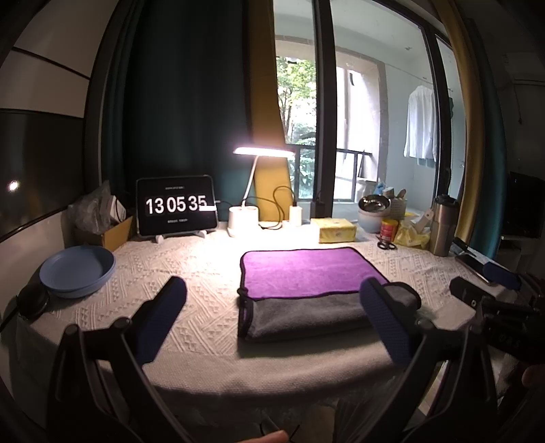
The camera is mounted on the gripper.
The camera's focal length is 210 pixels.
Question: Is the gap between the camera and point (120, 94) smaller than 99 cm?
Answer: yes

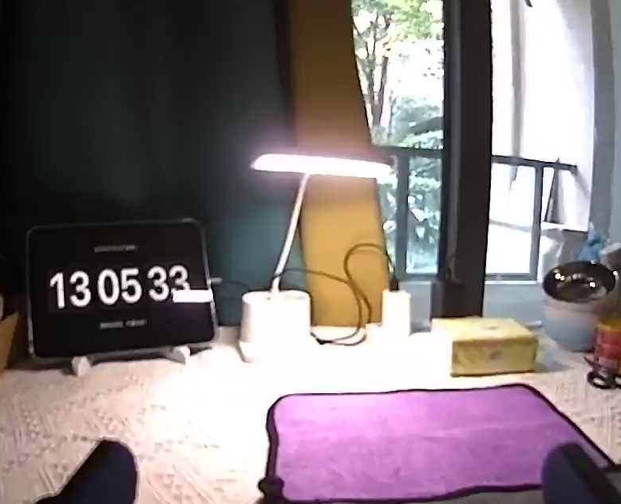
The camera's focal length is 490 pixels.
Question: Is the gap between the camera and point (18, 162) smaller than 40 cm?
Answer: no

